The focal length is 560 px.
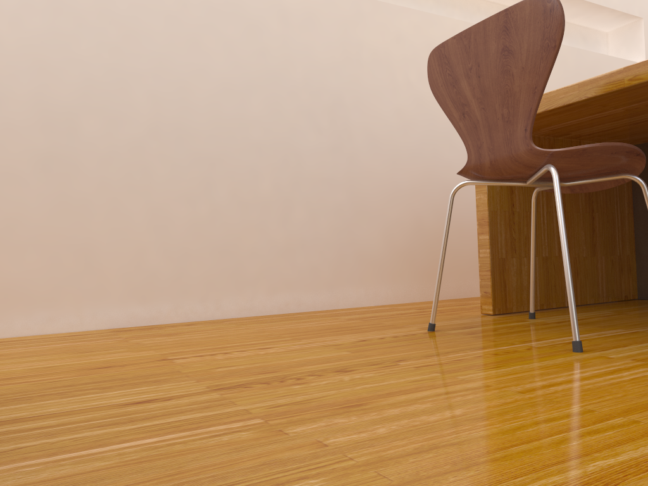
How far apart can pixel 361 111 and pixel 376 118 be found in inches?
2.9

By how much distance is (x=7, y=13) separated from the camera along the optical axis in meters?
1.59

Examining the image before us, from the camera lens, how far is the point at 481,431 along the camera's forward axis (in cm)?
59

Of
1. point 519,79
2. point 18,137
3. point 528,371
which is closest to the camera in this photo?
point 528,371

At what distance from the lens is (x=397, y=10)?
2.28 meters

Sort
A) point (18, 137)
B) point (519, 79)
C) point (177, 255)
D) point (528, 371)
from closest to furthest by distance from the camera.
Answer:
1. point (528, 371)
2. point (519, 79)
3. point (18, 137)
4. point (177, 255)

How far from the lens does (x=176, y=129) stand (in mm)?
1815

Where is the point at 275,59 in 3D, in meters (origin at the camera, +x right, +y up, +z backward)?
(-0.17, 0.65, -2.00)

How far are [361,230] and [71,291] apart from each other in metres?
1.03

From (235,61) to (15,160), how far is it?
768mm

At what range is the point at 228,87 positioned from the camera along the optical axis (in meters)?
1.91

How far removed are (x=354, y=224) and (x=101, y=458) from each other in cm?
165

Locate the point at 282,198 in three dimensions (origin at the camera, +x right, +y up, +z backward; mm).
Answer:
(-147, 158, -1990)

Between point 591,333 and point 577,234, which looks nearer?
point 591,333

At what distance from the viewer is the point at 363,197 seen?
2.16 metres

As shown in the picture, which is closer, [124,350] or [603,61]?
[124,350]

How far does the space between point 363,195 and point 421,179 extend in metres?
0.30

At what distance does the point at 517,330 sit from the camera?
4.41ft

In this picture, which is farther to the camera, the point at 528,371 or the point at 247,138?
the point at 247,138

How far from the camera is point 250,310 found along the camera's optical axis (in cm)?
191

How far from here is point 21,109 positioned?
62.9 inches

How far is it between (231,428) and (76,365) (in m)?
0.58

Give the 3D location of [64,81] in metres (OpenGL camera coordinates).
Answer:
(-0.77, 0.48, -1.66)
